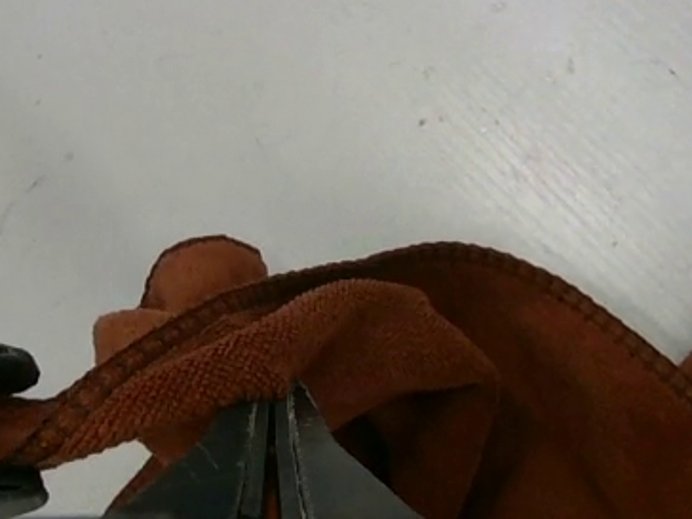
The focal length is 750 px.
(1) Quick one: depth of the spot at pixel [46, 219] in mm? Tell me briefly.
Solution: Maybe 328 millimeters.
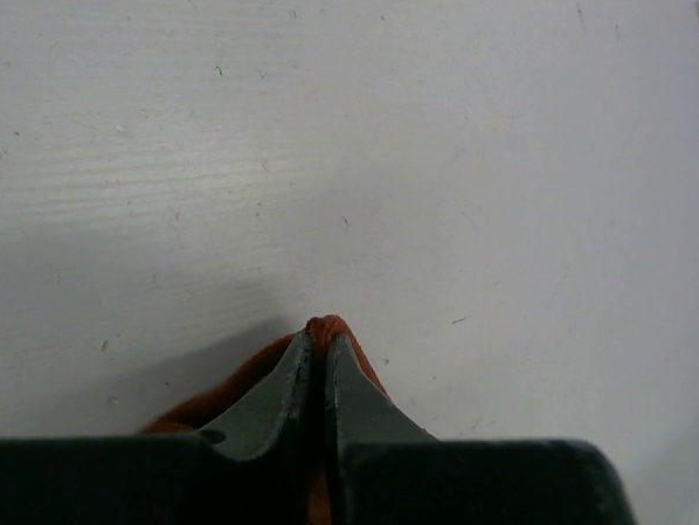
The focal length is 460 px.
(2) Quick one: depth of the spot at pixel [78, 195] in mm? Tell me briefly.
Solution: Maybe 143 millimeters.
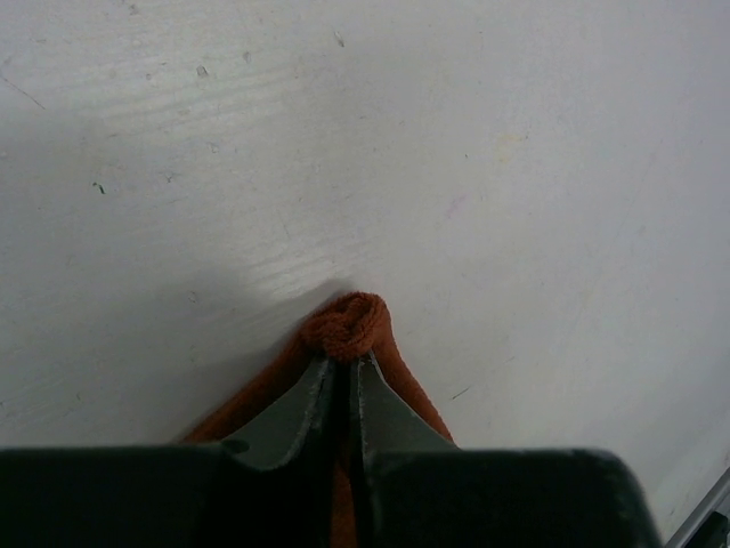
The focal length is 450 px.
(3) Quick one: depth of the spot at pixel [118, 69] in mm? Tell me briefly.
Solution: Maybe 108 millimeters.
